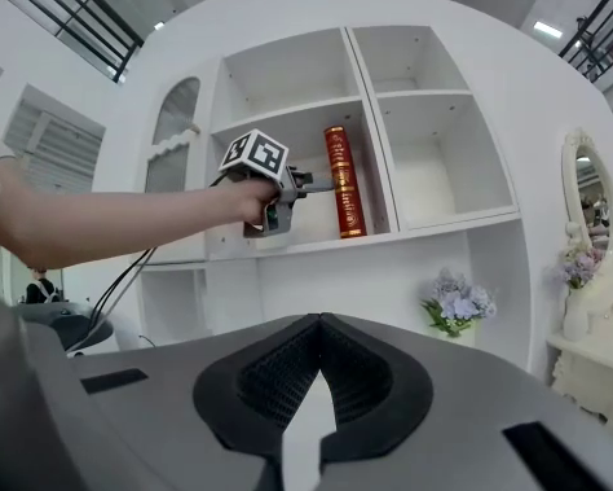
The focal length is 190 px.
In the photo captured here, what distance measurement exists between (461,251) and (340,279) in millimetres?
392

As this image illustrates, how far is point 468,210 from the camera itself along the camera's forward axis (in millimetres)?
445

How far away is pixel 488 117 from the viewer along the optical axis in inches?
11.01

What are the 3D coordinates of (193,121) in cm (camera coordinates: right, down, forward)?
(-32.1, -32.6, 43.7)

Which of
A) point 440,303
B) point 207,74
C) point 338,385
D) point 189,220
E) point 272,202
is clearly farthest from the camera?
point 207,74

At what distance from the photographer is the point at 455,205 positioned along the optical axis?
50.7 cm

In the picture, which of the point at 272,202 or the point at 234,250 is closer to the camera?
the point at 272,202

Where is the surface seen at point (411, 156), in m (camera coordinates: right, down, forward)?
(0.346, -0.288, 0.541)

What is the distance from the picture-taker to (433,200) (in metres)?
0.529

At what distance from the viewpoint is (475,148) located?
1.149 feet

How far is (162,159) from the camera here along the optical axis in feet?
1.523

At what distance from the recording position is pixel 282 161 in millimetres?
290

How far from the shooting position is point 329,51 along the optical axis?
0.446m

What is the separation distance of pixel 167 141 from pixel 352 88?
55.2cm

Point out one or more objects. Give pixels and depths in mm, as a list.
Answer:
- book (342, 180): 405 mm

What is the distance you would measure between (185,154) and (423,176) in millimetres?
705

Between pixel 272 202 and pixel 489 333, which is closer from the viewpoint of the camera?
pixel 272 202

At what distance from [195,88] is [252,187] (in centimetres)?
48.6
